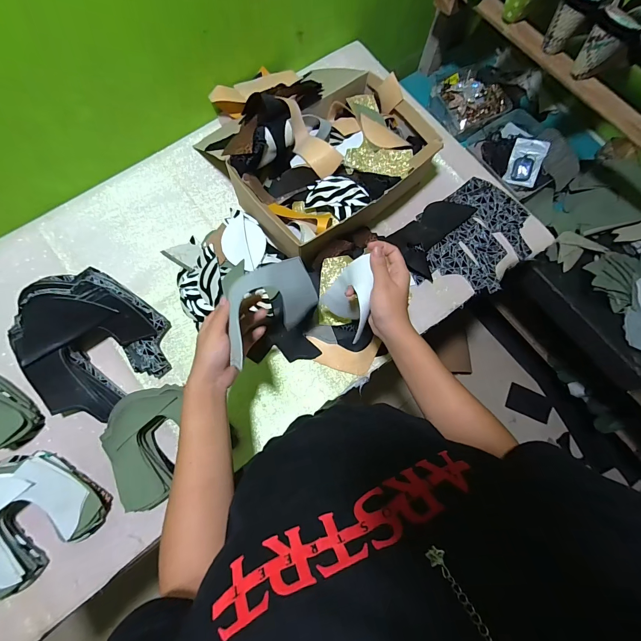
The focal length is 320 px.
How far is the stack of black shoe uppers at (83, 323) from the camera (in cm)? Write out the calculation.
Edge pixels: (9, 329), (169, 329)
Actual size ≈ 25.0 cm
Apparent size = 169 − 9 = 160 px
Distance = focal length × actual size ÷ apparent size = 320 × 25.0 ÷ 160 = 50.0 cm
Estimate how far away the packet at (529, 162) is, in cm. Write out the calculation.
Edge pixels: (534, 138), (517, 186)
Actual size ≈ 11.4 cm
Apparent size = √((534 − 517)² + (186 − 138)²) = 51 px
Distance = focal length × actual size ÷ apparent size = 320 × 11.4 ÷ 51 = 71.5 cm
